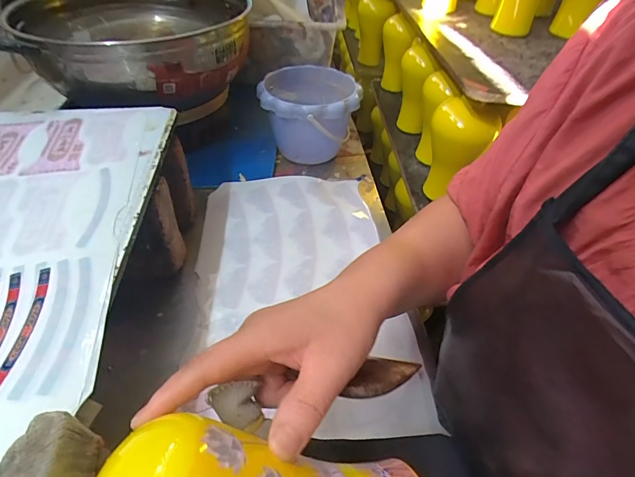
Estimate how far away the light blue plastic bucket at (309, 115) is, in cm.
62.0
